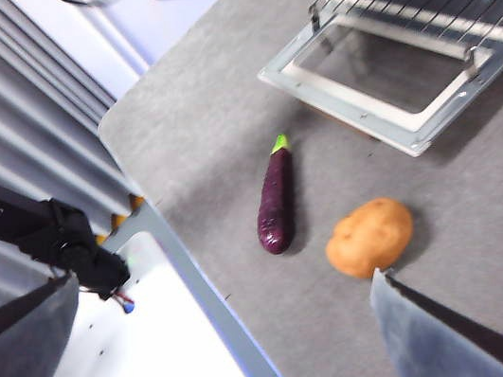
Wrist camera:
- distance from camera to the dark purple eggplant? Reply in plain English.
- Close to 0.501 metres.
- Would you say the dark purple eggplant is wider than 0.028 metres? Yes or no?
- yes
